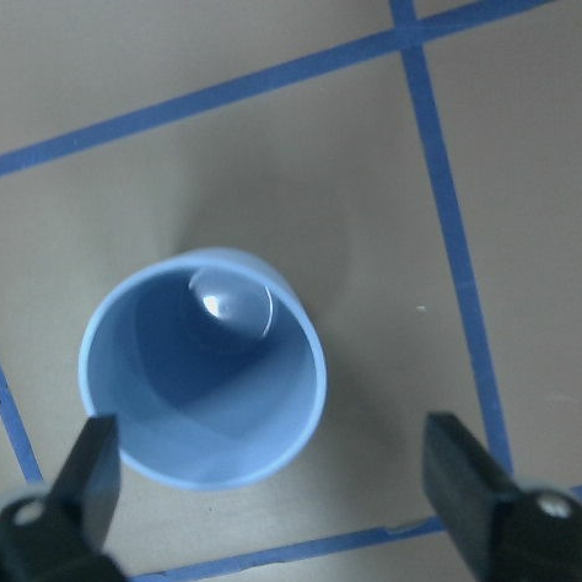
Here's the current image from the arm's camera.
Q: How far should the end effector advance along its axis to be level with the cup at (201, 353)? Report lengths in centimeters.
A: 11.8 cm
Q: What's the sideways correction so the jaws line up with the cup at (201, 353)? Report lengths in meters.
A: 0.028 m to the left
